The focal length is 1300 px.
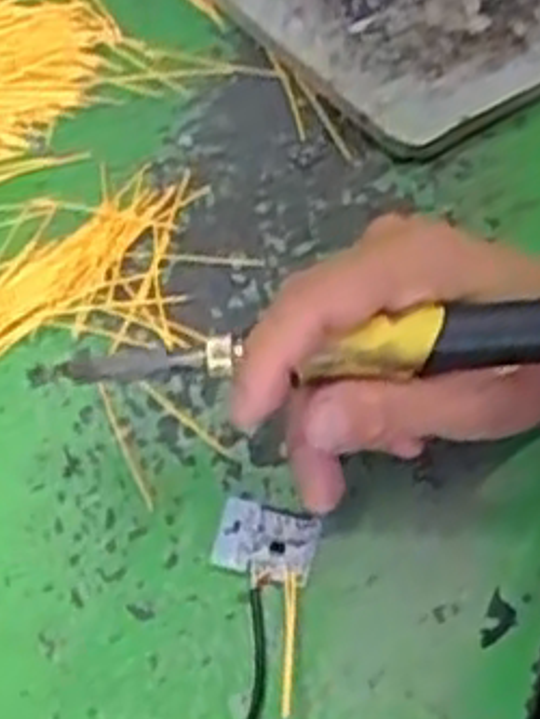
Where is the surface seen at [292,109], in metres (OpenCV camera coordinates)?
(0.008, -0.091, 0.497)

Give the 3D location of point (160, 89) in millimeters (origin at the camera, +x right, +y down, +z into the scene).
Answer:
(-40, -98, 498)

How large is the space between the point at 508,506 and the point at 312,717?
9.8cm

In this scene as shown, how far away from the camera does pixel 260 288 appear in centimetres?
46.1

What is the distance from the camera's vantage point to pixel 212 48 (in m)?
0.51

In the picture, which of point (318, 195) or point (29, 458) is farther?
point (318, 195)

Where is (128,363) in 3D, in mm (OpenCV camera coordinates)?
(-42, 2, 393)

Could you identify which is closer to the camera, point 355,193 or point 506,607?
point 506,607

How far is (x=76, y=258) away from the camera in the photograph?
1.510 feet

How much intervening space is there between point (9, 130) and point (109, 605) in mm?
180

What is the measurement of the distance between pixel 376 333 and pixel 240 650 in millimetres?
111

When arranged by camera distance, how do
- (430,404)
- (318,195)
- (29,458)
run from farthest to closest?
(318,195), (29,458), (430,404)

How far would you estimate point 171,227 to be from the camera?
0.47 metres

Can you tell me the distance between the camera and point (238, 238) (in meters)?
0.47

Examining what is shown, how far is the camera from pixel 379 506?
42.7 cm

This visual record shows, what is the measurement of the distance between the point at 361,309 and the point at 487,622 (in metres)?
0.12

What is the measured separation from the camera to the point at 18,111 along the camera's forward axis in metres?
0.48

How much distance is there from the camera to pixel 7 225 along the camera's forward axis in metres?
0.47

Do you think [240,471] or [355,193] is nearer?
[240,471]

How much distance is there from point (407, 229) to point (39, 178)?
0.501 ft

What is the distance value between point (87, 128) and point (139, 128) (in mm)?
19

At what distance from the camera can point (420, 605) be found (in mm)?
413

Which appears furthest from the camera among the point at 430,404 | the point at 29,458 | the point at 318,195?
the point at 318,195
